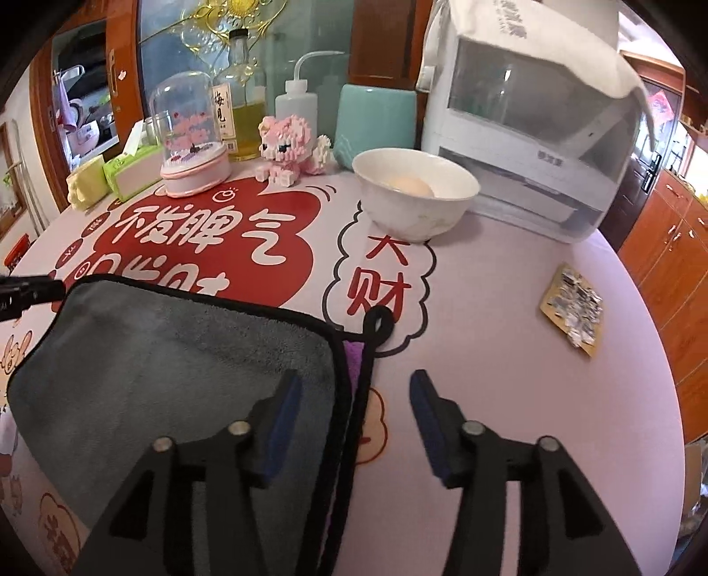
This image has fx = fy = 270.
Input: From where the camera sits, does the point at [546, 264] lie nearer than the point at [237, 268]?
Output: No
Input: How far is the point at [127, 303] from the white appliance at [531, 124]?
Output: Measured point to point, the point at [127, 303] and the white appliance at [531, 124] are 41.7 centimeters apart.
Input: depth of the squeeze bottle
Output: Looking through the camera, the squeeze bottle is about 29.1 centimeters away.
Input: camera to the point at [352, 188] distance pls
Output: The point at [352, 188] lies at roughly 30.9 centimeters from the camera.
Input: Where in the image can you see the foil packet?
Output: [573, 308]
